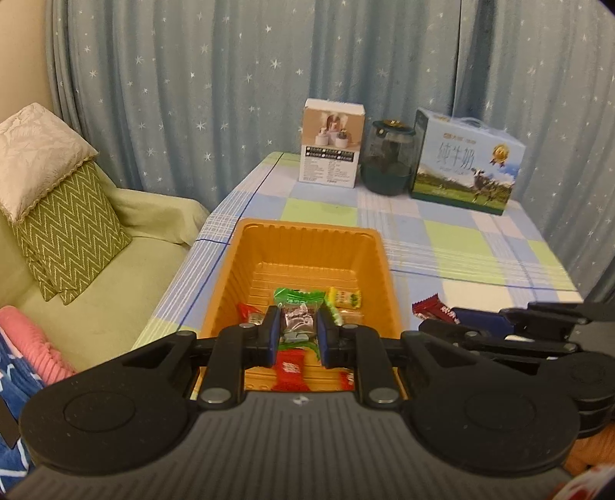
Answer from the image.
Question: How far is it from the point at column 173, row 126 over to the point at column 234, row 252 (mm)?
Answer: About 786 millimeters.

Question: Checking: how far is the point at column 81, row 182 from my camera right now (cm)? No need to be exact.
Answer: About 75 centimeters.

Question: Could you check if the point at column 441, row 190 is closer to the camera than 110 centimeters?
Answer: Yes.

